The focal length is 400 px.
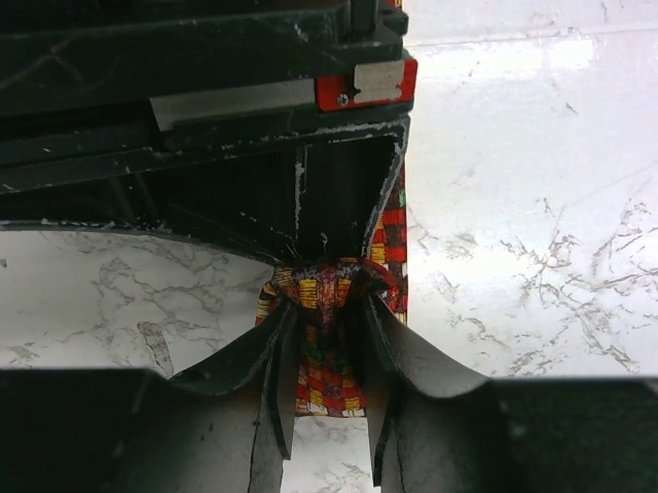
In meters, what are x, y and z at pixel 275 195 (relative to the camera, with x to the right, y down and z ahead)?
(-0.015, -0.014, 0.104)

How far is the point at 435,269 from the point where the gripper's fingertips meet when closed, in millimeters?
47

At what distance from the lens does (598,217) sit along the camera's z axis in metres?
0.162

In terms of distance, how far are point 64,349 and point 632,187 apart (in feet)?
0.810

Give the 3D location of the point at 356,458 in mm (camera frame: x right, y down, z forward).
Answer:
(10, 97, 184)

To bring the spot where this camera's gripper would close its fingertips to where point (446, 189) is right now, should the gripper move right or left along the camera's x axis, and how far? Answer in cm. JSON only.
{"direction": "right", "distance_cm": 4.6}

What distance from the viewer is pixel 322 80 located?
7.5 cm

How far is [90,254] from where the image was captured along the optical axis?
16.5cm

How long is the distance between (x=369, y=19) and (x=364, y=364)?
0.093m

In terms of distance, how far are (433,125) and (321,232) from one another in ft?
0.233

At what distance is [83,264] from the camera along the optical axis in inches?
6.53

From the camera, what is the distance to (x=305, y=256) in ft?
0.406

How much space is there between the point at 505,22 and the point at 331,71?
0.372 feet

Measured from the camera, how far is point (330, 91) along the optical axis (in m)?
0.077

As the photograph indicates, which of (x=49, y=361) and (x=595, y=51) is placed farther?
(x=49, y=361)

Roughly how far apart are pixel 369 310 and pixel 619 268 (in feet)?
0.391

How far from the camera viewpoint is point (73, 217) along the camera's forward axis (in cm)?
8.4

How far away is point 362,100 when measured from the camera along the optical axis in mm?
78

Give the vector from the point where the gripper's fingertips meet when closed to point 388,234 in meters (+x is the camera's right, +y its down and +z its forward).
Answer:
(0.022, -0.024, 0.005)

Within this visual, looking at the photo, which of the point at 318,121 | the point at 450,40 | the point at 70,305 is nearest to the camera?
the point at 318,121

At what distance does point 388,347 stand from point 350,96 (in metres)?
0.054

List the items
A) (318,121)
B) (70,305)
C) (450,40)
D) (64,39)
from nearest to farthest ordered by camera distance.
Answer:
1. (64,39)
2. (318,121)
3. (450,40)
4. (70,305)

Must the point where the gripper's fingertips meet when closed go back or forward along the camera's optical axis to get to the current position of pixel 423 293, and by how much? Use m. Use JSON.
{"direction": "forward", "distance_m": 0.019}

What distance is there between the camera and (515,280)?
0.550 feet

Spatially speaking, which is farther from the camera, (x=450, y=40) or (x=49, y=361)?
(x=49, y=361)

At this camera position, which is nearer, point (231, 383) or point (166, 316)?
point (231, 383)

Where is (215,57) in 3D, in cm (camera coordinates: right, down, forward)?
(-1.9, -3.0, 6.4)
